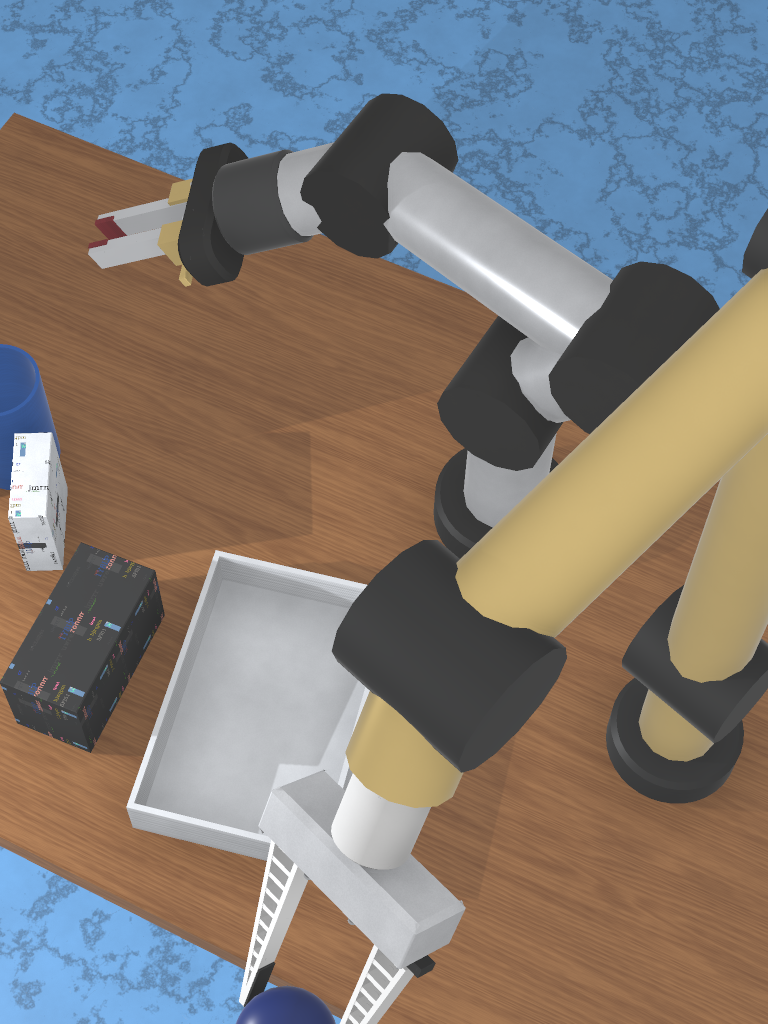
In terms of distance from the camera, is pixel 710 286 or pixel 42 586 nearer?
pixel 42 586

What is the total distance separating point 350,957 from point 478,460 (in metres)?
0.37

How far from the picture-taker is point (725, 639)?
3.521ft

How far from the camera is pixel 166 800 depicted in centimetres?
125.6

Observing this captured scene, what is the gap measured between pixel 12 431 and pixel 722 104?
1514 mm

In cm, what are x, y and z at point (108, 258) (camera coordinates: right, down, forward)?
(-22.1, -20.3, 138.3)

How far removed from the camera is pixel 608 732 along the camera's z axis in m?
1.27

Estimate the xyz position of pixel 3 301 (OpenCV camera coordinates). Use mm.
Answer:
(-329, -182, 1489)

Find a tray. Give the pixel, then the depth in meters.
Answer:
[249, 705], 1.295 meters

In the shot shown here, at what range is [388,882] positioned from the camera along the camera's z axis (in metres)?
0.84

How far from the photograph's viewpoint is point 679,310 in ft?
3.60

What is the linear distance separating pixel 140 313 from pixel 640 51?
1.33 meters

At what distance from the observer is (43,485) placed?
129.7cm

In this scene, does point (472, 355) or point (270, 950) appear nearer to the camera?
point (270, 950)

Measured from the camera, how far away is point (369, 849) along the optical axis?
2.738ft

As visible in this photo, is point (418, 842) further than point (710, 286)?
No

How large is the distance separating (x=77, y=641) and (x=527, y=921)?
378 mm

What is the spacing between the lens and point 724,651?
108.7cm
